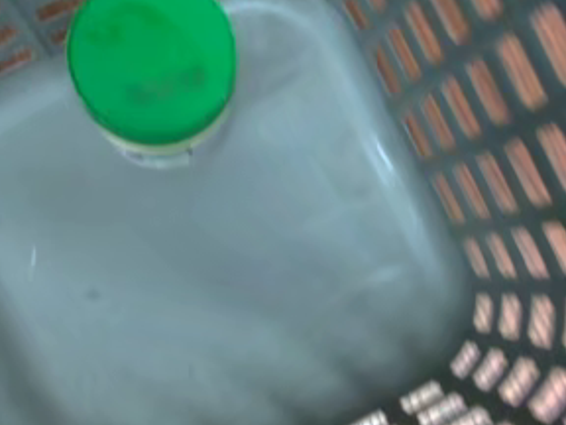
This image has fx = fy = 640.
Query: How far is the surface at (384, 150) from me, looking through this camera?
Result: ~0.342 metres
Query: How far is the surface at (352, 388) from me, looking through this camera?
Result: ~0.327 metres
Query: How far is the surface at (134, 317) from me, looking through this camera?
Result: ~0.321 metres
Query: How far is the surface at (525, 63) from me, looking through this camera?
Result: ~0.229 metres
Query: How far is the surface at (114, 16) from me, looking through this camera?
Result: ~0.245 metres
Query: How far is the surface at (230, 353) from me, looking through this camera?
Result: ~0.324 metres
